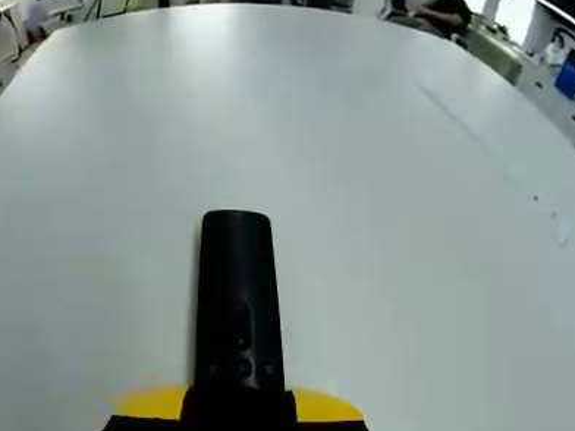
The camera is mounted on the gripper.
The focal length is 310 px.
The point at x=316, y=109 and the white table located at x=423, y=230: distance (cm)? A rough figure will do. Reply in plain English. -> The distance is about 15 cm.
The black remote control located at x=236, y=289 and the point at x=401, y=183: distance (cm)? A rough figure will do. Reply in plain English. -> The distance is about 16 cm.
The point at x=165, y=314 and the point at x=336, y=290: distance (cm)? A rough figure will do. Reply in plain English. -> The distance is about 9 cm.
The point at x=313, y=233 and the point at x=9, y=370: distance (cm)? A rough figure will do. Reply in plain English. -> The distance is about 19 cm.
